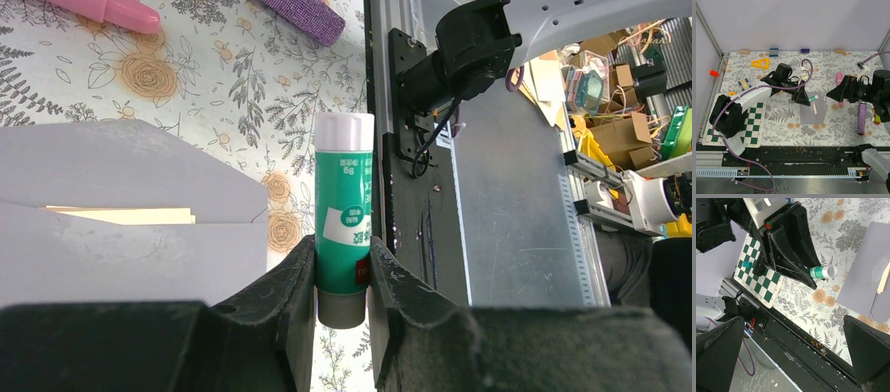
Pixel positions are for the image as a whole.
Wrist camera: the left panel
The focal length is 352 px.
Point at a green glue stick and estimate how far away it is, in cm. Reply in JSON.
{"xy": [344, 208], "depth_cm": 11.3}
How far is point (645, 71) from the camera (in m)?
2.935
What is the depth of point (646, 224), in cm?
84.5
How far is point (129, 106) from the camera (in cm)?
27.7
